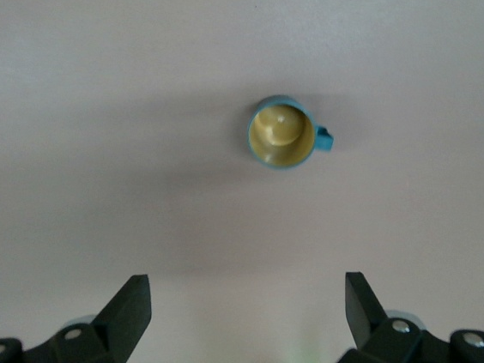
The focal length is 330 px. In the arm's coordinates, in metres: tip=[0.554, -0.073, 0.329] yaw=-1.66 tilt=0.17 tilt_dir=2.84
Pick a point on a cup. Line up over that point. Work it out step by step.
Cup: pixel (283, 131)
Spot straight below the gripper: (268, 136)
Offset right in the image ≈ 0.023 m
Offset up in the image ≈ 0.006 m
Image right, in the arm's axes = (cos(yaw), sin(yaw)) = (cos(-1.66), sin(-1.66)) = (-0.089, -0.996)
Image up, in the arm's axes = (-sin(yaw), cos(yaw)) = (0.996, -0.089)
Move = offset right * image right + offset up * image up = 0.023 * (-0.089, -0.996) + 0.006 * (0.996, -0.089) = (0.004, -0.023) m
Goal = tip + move = (0.554, -0.073) + (0.004, -0.023) = (0.558, -0.096) m
Distance to move = sqrt(0.004^2 + (-0.023)^2) = 0.023 m
Lined up already (within 0.02 m)? 0.023 >= 0.02, so no
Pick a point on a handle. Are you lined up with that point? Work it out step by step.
Handle: pixel (323, 139)
Spot straight below the gripper: (268, 136)
Offset right in the image ≈ 0.076 m
Offset up in the image ≈ 0.002 m
Image right, in the arm's axes = (cos(yaw), sin(yaw)) = (cos(-1.66), sin(-1.66)) = (-0.089, -0.996)
Image up, in the arm's axes = (-sin(yaw), cos(yaw)) = (0.996, -0.089)
Move = offset right * image right + offset up * image up = 0.076 * (-0.089, -0.996) + 0.002 * (0.996, -0.089) = (-0.005, -0.076) m
Goal = tip + move = (0.554, -0.073) + (-0.005, -0.076) = (0.549, -0.149) m
Distance to move = sqrt((-0.005)^2 + (-0.076)^2) = 0.076 m
Lined up (within 0.02 m)? 0.076 >= 0.02, so no
